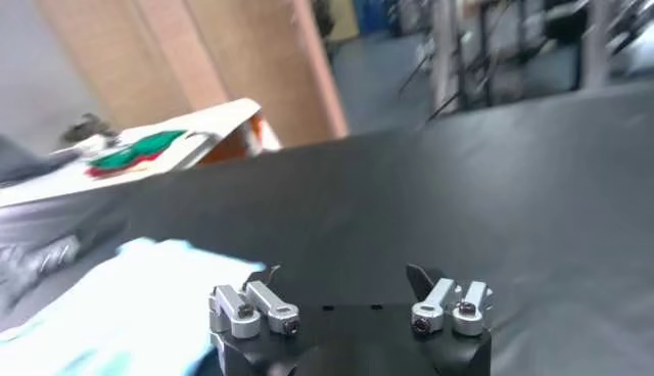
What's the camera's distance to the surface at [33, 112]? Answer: 280 centimetres
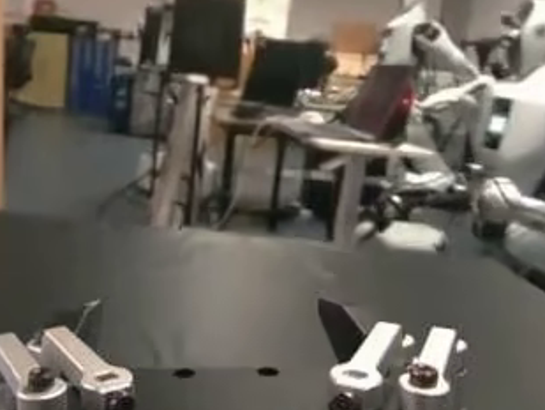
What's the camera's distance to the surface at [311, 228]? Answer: 374 centimetres
